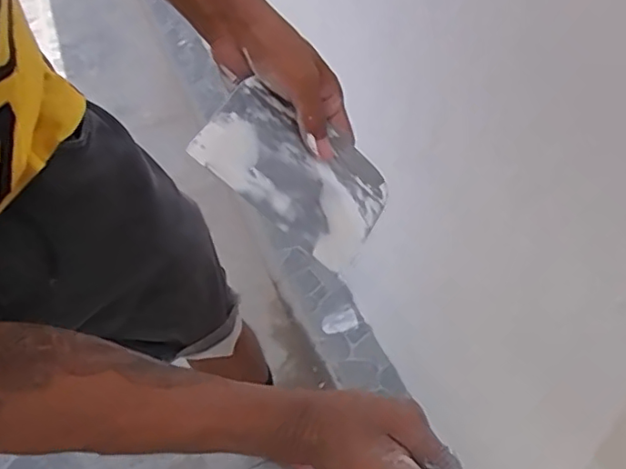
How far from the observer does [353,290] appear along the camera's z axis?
119.6 centimetres

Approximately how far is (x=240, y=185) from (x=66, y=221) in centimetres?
22.6

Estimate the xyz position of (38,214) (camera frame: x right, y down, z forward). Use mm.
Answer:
(-246, -18, 539)

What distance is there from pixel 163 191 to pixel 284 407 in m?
0.32

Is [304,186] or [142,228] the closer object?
[304,186]

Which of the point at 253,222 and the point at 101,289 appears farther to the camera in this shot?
the point at 253,222

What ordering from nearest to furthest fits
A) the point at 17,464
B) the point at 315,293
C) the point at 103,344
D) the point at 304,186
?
the point at 103,344 < the point at 304,186 < the point at 17,464 < the point at 315,293

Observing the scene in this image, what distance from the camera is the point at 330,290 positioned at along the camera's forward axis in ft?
4.13

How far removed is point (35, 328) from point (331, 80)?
26.5cm

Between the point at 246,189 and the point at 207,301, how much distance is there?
288mm

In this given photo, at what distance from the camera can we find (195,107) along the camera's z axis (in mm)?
1737

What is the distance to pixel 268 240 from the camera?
1.35m

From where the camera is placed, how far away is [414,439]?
0.34 metres

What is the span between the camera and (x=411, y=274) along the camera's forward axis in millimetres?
991

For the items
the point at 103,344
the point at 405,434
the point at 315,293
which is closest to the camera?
the point at 405,434

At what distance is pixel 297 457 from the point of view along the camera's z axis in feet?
1.23

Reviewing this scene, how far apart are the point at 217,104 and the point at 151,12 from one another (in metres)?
0.63

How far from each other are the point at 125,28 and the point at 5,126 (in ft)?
6.22

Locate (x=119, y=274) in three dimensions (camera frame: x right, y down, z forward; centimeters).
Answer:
(-18.8, 4.0, 58.2)

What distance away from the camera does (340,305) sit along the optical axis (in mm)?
1232

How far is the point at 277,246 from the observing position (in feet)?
4.38

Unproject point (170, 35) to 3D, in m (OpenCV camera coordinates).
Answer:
(-0.499, -0.699, 2.089)
